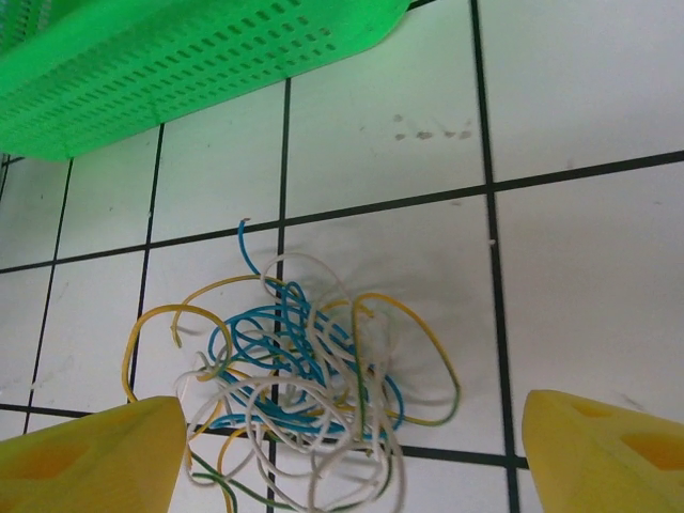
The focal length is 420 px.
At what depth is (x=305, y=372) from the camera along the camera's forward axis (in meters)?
0.180

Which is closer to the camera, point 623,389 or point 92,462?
point 92,462

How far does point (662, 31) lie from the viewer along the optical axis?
0.149m

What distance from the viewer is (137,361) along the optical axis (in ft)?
0.783

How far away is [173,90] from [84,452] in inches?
7.77

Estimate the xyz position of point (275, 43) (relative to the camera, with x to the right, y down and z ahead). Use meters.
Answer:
(-0.029, -0.097, 0.186)

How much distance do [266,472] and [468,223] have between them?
5.40 inches

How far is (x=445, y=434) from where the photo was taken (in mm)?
154

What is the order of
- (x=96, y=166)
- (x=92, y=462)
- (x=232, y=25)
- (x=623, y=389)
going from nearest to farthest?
(x=92, y=462) → (x=623, y=389) → (x=232, y=25) → (x=96, y=166)

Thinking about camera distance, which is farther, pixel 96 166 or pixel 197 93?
pixel 96 166

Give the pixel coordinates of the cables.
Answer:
[310, 374]

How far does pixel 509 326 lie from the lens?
152mm

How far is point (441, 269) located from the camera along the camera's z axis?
16.8 centimetres

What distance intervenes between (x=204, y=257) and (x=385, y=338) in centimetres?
11.5

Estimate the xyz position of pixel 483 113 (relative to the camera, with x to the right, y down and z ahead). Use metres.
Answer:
(0.059, -0.061, 0.174)

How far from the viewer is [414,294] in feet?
0.562

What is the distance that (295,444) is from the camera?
174 mm

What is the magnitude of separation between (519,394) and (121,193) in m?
0.264
